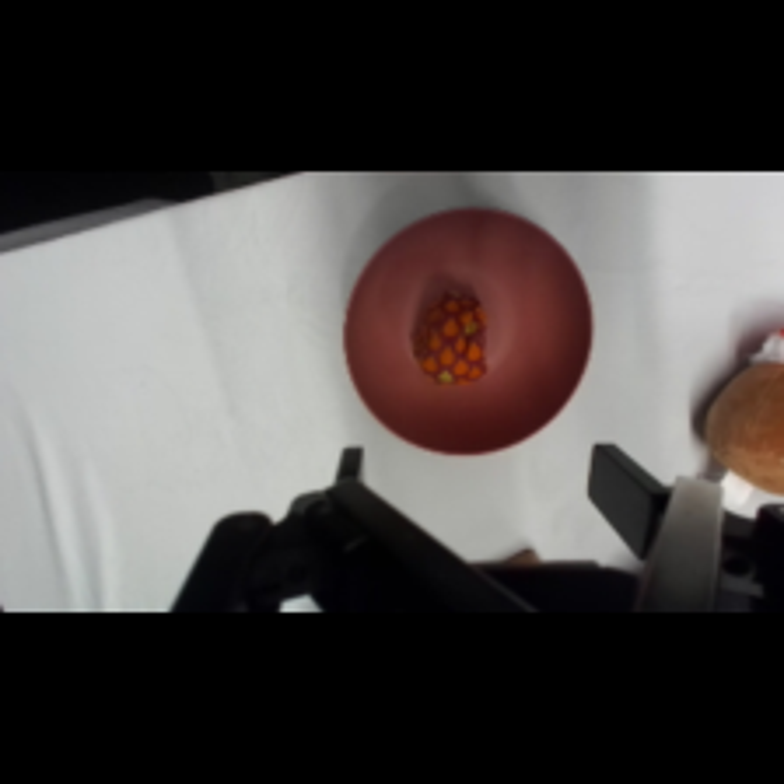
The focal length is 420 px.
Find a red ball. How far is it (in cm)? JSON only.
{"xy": [453, 337], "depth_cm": 29.9}
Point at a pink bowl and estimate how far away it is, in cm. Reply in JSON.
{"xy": [390, 358], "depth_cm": 34.7}
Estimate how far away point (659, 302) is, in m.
0.34
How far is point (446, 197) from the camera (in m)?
0.33
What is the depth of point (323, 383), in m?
0.37
